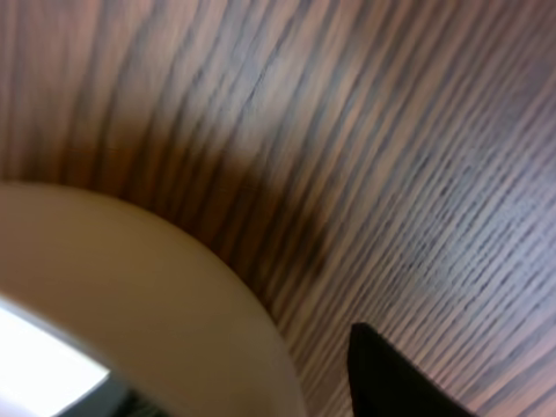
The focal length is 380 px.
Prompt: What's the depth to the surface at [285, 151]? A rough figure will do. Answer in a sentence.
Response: The distance from the camera to the surface at [285, 151] is 10 centimeters.

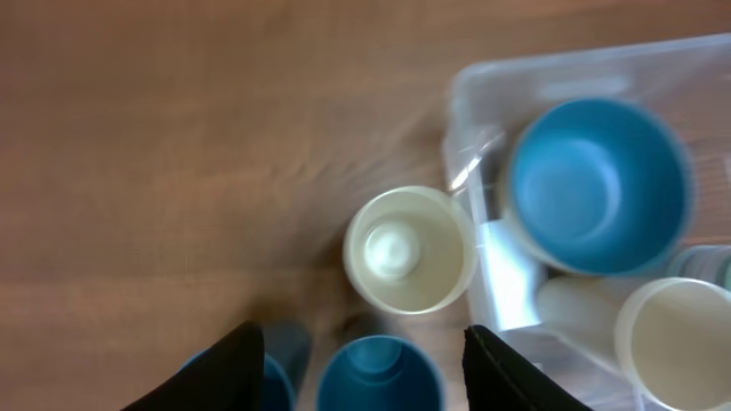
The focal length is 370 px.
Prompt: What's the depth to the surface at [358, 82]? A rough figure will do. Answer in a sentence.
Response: The distance from the camera to the surface at [358, 82] is 45 centimeters.

